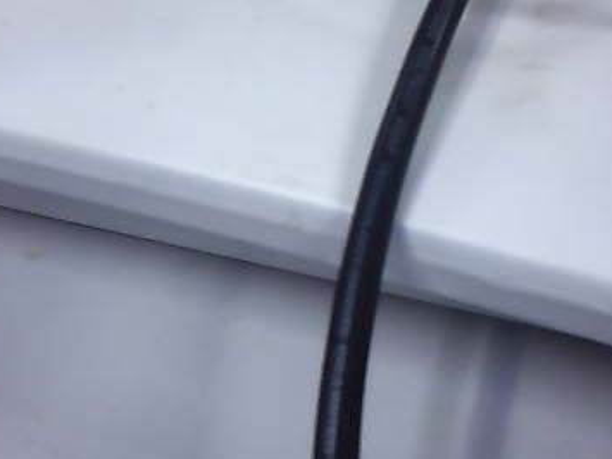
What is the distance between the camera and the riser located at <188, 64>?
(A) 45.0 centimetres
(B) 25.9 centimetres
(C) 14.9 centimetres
(C)
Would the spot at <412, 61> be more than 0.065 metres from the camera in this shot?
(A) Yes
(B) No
(A)
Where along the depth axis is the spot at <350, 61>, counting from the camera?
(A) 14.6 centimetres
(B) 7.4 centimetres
(A)
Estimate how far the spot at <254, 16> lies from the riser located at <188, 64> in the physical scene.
1.8 centimetres
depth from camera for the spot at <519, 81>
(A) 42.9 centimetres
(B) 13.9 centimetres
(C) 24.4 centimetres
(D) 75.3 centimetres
(B)
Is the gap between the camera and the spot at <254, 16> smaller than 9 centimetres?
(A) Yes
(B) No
(B)
